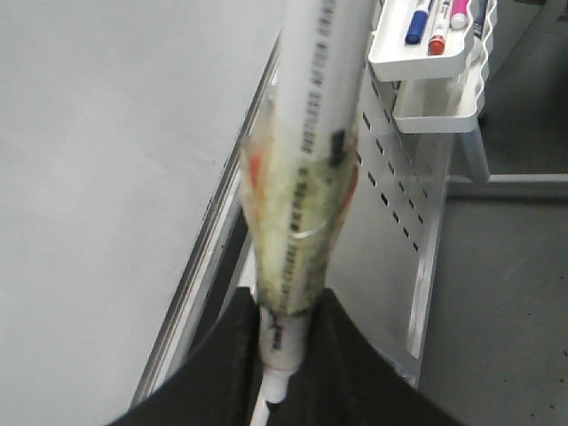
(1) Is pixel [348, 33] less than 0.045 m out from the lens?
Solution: no
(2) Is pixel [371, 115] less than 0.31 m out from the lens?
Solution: no
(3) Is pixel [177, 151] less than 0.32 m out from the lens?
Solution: yes
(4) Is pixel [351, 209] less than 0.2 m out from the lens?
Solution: no
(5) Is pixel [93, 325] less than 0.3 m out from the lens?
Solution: yes
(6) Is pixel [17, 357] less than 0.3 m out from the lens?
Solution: yes
